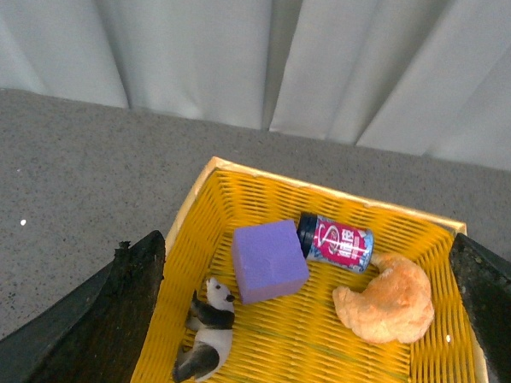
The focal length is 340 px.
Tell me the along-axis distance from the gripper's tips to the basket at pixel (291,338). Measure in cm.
About 13.0 centimetres.
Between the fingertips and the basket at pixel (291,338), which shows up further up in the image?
The fingertips.
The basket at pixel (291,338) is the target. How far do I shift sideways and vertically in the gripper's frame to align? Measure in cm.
0.8 centimetres to the right, 22.7 centimetres down.
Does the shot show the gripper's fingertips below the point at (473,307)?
No.
